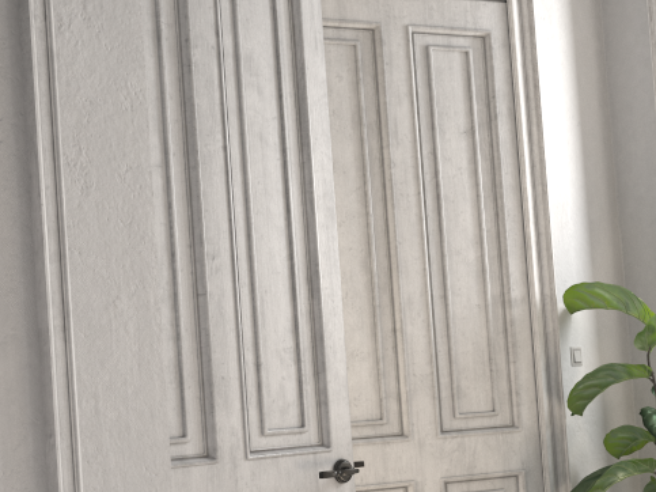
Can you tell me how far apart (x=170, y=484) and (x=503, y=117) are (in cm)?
224

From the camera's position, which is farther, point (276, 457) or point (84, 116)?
point (276, 457)

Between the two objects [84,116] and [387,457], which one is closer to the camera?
[84,116]

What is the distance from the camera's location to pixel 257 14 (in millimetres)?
4037

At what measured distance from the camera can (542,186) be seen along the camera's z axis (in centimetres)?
495

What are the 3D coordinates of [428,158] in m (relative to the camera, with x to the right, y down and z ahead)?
(0.40, -0.34, 4.80)

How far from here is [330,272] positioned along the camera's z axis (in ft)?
13.4

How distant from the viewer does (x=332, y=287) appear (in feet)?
13.3

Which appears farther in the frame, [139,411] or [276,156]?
[276,156]

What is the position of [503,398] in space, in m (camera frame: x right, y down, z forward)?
(0.70, 0.61, 4.76)

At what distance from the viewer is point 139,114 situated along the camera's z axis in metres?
3.57

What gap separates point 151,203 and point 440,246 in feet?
5.06

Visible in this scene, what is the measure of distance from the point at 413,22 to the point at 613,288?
1.32 metres

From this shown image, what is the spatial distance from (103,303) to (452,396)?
1762mm

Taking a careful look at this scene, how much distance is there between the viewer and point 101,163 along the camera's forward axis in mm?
3450

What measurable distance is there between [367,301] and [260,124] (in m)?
0.95

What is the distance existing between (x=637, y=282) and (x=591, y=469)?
2.90 ft

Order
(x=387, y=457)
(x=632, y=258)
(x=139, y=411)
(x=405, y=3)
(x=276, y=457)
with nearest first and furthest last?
1. (x=139, y=411)
2. (x=276, y=457)
3. (x=387, y=457)
4. (x=405, y=3)
5. (x=632, y=258)

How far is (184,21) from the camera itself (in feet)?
12.4

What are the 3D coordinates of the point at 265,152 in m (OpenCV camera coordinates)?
(-0.20, -0.30, 3.97)

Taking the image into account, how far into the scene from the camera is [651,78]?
5334 millimetres

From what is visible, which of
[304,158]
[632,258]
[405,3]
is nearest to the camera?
[304,158]

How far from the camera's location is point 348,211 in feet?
15.2
